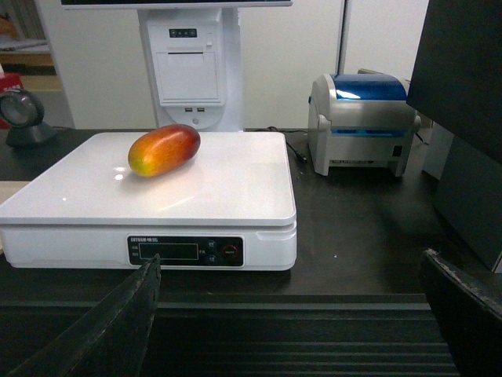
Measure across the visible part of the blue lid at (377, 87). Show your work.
Physical size ≈ 12.1 cm
Endpoints: (335, 87), (402, 87)
Size in pixels = 402 - 335 = 67 px
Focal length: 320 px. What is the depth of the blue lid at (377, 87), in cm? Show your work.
Depth = focal length · physical size / size in pixels = 320 · 12.1 / 67 = 57.8 cm
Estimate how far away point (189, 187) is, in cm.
41.5
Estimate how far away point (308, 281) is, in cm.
39.1
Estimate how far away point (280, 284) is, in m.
0.387
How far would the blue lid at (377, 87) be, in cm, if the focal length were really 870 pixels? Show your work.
Depth = focal length · physical size / size in pixels = 870 · 12.1 / 67 = 157.1 cm
